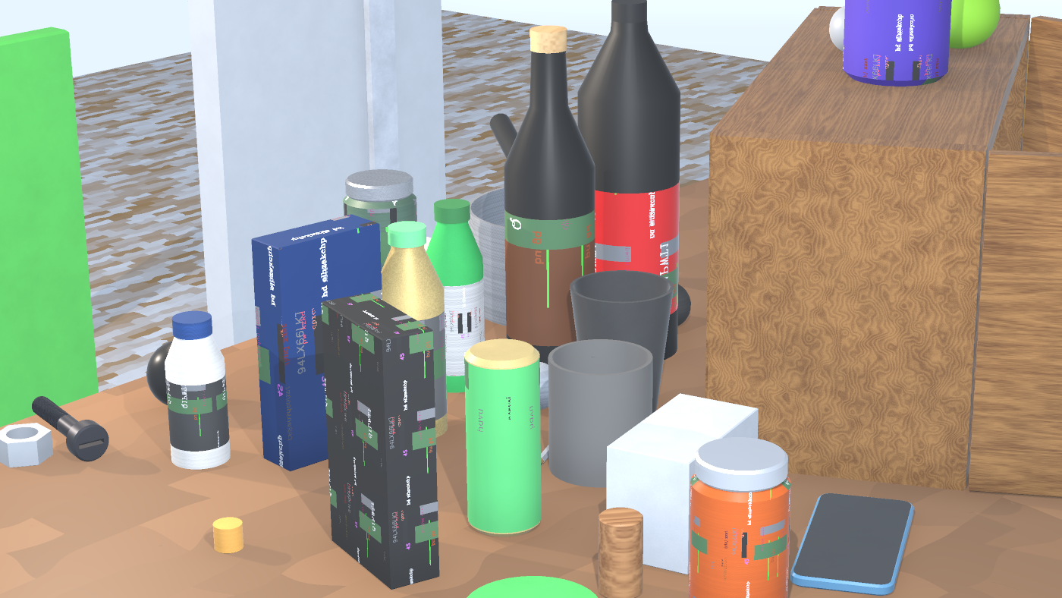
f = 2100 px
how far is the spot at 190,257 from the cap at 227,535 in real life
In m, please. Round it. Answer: It comes to 3.6 metres.
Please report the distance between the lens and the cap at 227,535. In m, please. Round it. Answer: 1.5 metres, roughly.
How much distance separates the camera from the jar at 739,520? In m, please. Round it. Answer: Somewhere near 1.3 metres.
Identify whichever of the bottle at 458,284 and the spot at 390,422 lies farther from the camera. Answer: The bottle at 458,284 is farther.
